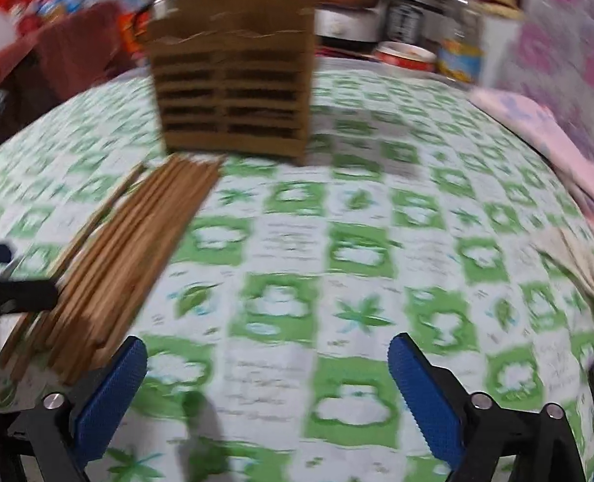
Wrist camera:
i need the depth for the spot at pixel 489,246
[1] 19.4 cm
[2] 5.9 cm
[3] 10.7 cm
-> 1
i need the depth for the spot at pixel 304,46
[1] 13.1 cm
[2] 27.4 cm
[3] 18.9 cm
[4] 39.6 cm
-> 3
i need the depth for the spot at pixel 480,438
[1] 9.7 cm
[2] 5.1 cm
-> 2
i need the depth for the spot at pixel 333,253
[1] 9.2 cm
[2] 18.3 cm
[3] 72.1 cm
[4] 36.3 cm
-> 2
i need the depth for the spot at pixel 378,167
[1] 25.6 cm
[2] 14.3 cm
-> 1
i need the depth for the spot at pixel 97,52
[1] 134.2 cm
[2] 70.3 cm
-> 1
